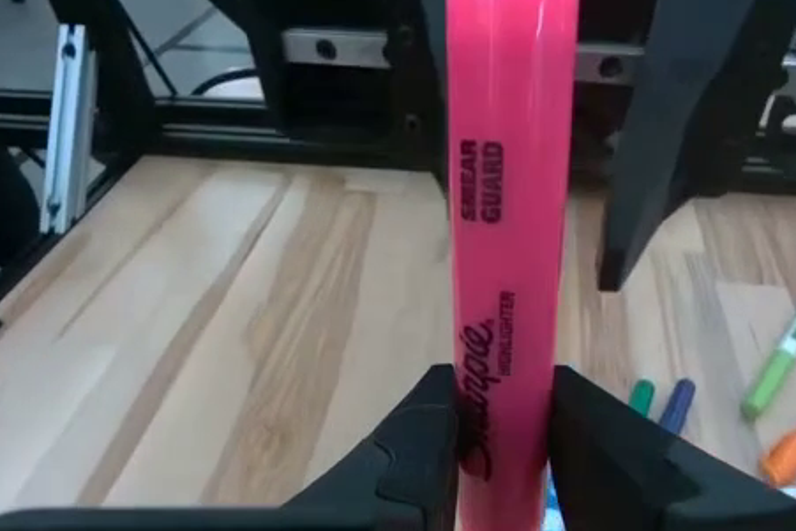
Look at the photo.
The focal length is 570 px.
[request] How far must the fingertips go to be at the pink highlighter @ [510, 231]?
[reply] Around 3.8 cm.
